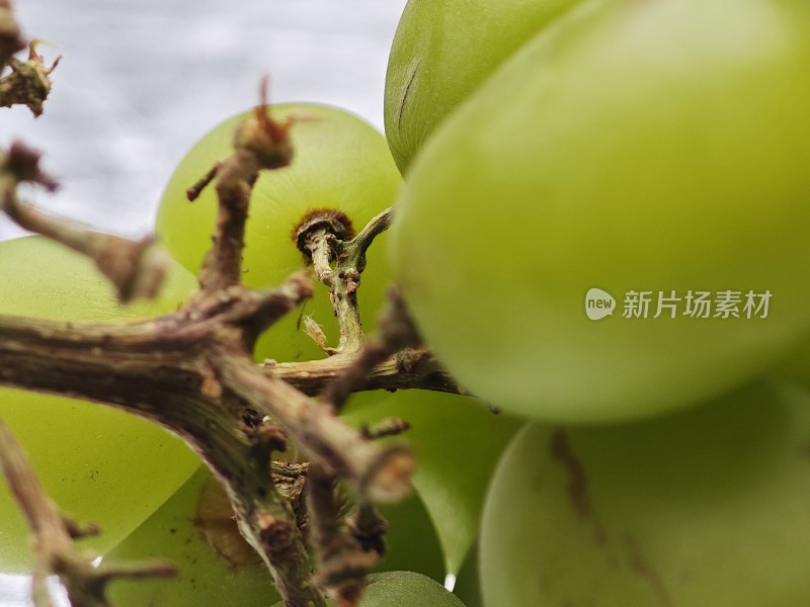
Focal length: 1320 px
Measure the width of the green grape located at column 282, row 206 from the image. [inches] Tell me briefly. Around 0.7 inches, I'd say.
